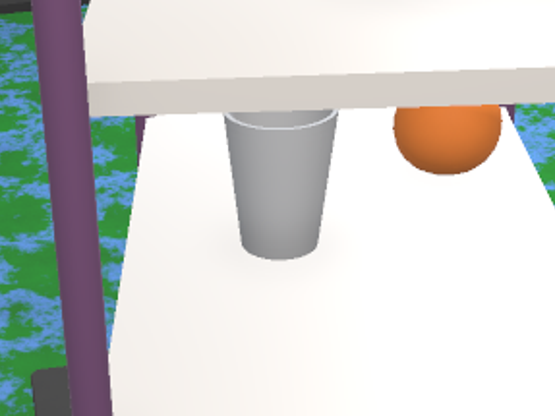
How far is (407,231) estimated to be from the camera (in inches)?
33.80

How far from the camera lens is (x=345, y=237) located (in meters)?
0.85

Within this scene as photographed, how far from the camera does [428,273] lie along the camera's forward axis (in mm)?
806

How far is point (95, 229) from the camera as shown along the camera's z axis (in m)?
0.58

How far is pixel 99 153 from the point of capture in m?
1.52

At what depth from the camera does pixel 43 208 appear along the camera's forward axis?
138.4cm

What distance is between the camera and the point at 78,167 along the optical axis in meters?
0.56

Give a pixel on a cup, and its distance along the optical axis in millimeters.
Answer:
(281, 178), 787 millimeters
